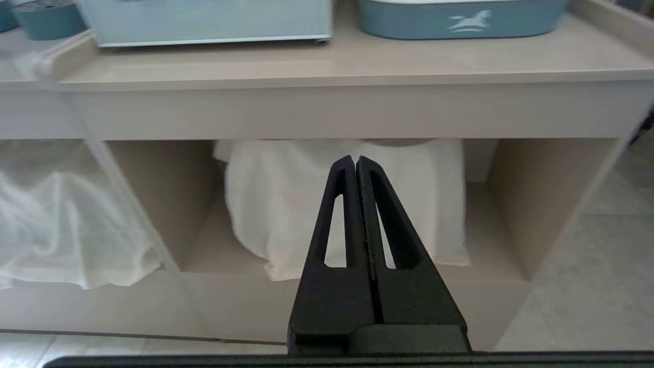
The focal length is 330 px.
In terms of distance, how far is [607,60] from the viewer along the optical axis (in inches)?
17.03

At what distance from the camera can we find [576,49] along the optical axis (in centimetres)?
46.8

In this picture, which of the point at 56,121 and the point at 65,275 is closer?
the point at 56,121

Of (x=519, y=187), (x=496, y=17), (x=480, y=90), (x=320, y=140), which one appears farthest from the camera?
(x=519, y=187)

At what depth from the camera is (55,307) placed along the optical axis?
972 mm

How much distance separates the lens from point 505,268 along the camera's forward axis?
76.7cm

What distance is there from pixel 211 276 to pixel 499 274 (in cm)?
67.8

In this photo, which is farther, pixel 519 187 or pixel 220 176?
pixel 220 176

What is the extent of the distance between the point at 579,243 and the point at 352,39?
1.232 metres

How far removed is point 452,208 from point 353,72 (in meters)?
0.425

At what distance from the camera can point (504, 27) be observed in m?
0.505

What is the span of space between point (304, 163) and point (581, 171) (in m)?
0.498

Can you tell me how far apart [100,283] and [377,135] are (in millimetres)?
786

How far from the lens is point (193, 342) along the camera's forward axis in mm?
1059

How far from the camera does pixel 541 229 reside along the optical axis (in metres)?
0.688

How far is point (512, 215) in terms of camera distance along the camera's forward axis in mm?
808

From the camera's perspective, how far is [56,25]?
0.626 metres

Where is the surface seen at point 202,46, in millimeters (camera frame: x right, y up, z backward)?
(-206, 224, -547)

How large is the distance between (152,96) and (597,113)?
629 millimetres

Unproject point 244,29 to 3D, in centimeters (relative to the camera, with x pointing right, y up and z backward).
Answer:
(-12.7, 23.4, -50.8)

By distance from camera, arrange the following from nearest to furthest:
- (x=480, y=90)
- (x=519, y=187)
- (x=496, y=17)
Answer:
1. (x=480, y=90)
2. (x=496, y=17)
3. (x=519, y=187)

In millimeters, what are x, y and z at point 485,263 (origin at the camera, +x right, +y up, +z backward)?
(372, -189, -778)

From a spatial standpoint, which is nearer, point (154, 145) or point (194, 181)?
point (154, 145)
